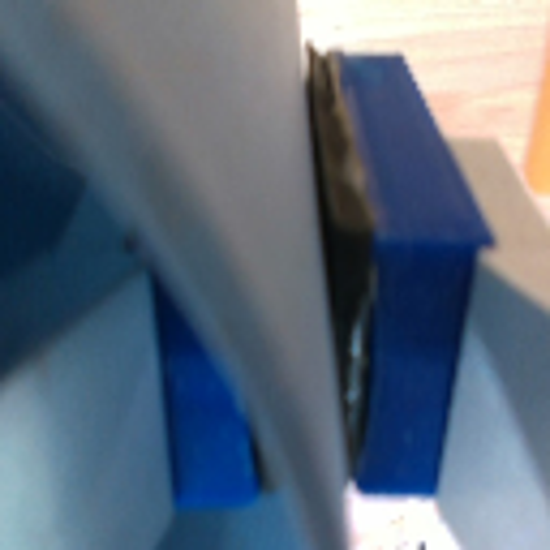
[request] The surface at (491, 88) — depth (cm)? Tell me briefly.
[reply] Maybe 32.4 centimetres.
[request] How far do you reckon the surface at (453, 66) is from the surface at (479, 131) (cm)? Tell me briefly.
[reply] Close to 3.6 centimetres.
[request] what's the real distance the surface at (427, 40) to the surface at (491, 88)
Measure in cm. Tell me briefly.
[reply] Estimated: 4.7 centimetres.
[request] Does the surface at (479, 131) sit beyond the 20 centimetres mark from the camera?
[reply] Yes.
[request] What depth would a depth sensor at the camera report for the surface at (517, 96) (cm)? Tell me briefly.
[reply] Around 32.5 centimetres.
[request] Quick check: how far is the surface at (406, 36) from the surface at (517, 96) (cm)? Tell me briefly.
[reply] approx 7.6 centimetres
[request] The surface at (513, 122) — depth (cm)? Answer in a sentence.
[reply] Its depth is about 33.1 centimetres.
